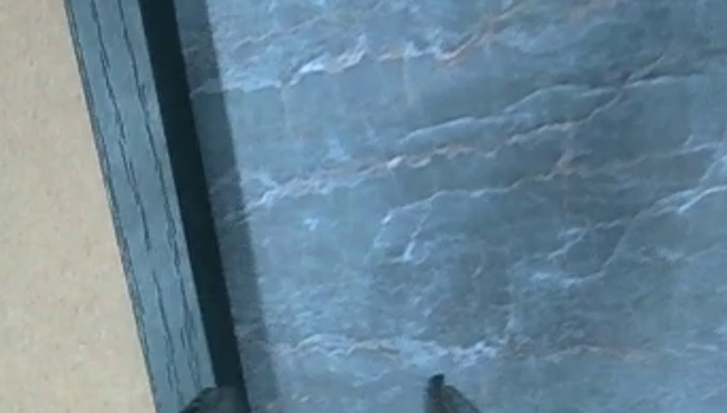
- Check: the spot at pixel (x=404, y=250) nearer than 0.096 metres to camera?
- no
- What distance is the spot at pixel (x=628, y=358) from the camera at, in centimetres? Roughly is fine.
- 18 centimetres
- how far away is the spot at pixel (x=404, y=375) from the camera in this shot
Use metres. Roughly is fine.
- 0.19 metres
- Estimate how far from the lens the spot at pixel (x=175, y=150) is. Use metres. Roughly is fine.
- 0.18 metres
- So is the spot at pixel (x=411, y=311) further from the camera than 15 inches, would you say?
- no
